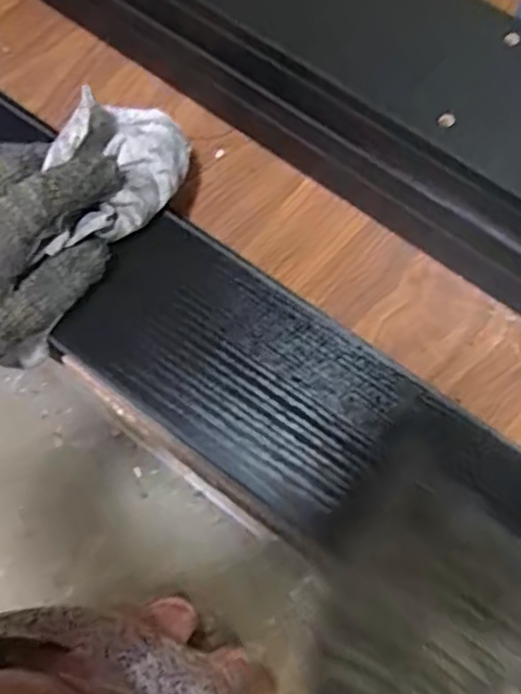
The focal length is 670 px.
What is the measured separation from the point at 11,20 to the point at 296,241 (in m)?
0.269

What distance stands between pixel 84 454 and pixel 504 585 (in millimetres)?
1048

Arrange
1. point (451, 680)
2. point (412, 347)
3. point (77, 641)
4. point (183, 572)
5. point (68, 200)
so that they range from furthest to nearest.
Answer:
point (183, 572), point (77, 641), point (412, 347), point (68, 200), point (451, 680)

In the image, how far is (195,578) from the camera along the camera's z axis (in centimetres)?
116.6

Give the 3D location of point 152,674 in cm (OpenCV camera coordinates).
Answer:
(-10.1, 30.9, 65.3)

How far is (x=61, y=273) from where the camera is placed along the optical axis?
1.141ft

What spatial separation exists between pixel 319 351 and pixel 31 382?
1.007 m

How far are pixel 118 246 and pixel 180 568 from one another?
907mm

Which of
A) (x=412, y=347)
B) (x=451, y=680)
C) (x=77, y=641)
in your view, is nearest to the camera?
(x=451, y=680)

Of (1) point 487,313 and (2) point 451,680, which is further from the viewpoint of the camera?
(1) point 487,313

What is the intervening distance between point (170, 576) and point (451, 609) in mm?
984

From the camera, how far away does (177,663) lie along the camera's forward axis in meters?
0.674

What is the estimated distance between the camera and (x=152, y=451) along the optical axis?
1211 millimetres

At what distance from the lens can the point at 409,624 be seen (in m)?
0.253

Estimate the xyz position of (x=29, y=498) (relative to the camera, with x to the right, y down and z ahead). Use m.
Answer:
(-0.404, 0.264, 1.206)

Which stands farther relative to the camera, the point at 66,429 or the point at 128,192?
the point at 66,429

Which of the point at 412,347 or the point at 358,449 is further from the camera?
the point at 412,347

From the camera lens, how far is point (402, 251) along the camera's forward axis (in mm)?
421

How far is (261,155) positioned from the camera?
0.445 metres

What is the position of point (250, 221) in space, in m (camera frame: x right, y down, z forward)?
(-0.006, -0.081, 0.430)

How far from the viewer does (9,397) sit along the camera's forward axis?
4.149 ft

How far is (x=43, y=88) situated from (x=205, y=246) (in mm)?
199

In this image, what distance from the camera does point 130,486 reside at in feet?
3.984
